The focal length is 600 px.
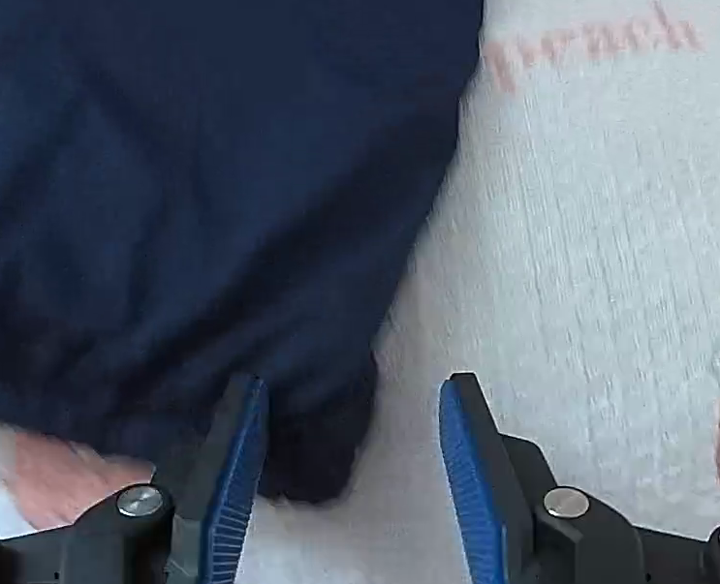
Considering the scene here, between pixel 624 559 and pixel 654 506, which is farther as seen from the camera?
pixel 654 506

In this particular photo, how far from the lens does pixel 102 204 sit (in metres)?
0.16

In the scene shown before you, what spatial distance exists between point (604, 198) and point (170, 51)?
145mm

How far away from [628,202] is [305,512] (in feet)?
0.42

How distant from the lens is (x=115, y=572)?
0.06 m

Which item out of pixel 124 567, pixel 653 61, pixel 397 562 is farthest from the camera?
pixel 653 61

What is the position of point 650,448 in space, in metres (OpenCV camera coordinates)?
(0.080, 0.044, 0.148)

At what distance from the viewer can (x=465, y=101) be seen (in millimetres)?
179

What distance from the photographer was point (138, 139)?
0.541ft

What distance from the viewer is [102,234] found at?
0.16 m

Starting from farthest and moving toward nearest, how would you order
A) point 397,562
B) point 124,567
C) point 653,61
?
point 653,61, point 397,562, point 124,567

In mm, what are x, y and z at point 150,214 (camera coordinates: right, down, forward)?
(-58, -21, 158)

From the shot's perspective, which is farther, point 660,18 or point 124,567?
point 660,18

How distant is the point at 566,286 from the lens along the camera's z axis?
6.35 inches

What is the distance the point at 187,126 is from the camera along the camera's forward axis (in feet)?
0.55

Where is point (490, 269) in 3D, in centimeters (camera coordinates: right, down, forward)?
(3.6, -0.6, 16.3)

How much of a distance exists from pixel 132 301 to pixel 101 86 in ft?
0.24

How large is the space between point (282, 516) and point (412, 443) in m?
0.04

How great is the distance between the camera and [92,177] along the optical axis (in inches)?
6.31

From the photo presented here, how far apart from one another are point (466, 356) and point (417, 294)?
2.1 cm

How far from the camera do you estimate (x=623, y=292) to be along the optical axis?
160 millimetres

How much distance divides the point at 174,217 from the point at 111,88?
0.171 feet

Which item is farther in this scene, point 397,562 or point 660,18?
point 660,18
